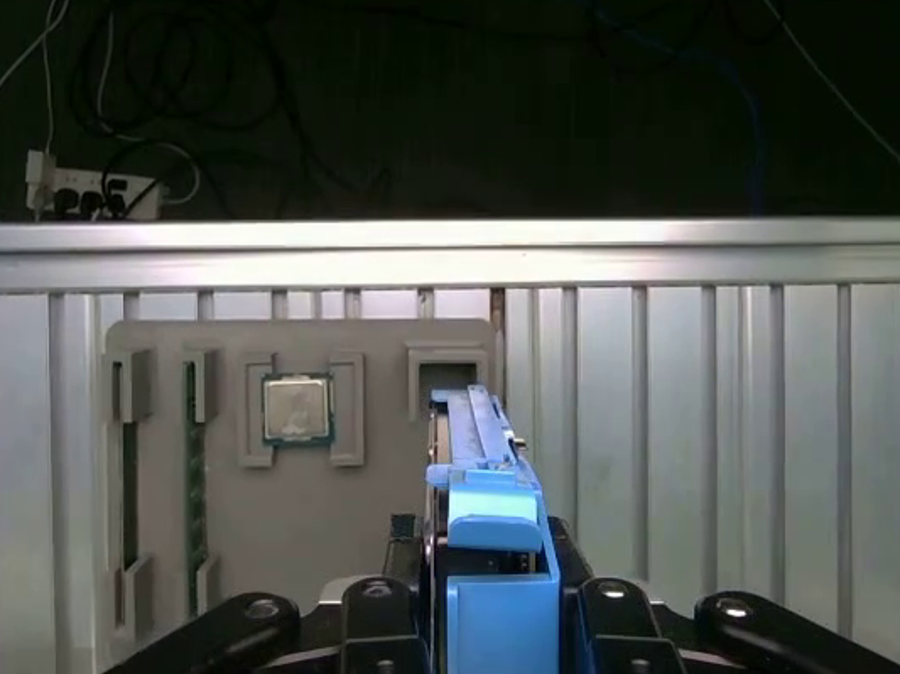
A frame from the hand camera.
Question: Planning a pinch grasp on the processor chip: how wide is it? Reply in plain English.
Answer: That'd be about 36 mm.

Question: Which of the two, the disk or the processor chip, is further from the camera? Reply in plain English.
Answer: Looks like the processor chip.

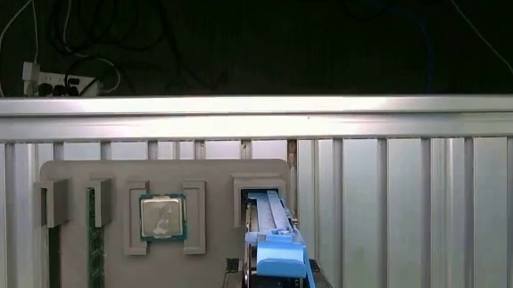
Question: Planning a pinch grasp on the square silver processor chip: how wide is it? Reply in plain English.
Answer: That'd be about 35 mm.

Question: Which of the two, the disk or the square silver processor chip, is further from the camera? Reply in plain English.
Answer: Looks like the square silver processor chip.

